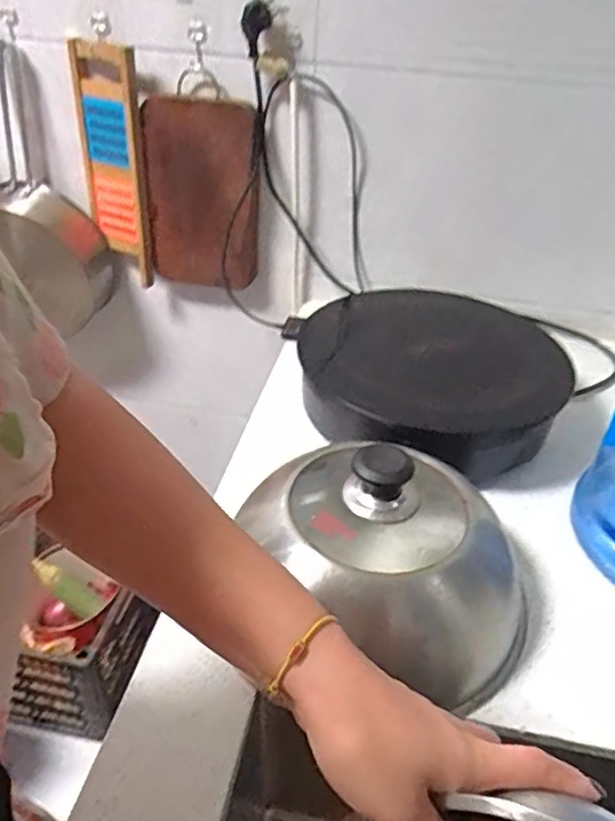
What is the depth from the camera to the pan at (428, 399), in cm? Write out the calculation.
Edges: (285, 322), (565, 405)
Real size across the view: about 36.0 cm
Size in the image = sqrt((565 - 285)^2 + (405 - 322)^2) = 292 px
Focal length: about 650 px
Depth = focal length * real size / size in the image = 650 * 36.0 / 292 = 80.1 cm
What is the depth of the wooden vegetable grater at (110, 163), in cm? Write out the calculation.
Edges: (113, 43), (144, 287)
Real size across the view: about 37.1 cm
Size in the image = sqrt((144 - 113)^2 + (287 - 43)^2) = 246 px
Depth = focal length * real size / size in the image = 650 * 37.1 / 246 = 98.0 cm
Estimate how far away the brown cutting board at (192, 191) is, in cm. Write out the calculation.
Edges: (196, 96), (206, 286)
Real size across the view: about 28.7 cm
Size in the image = sqrt((206 - 196)^2 + (286 - 96)^2) = 190 px
Depth = focal length * real size / size in the image = 650 * 28.7 / 190 = 98.2 cm
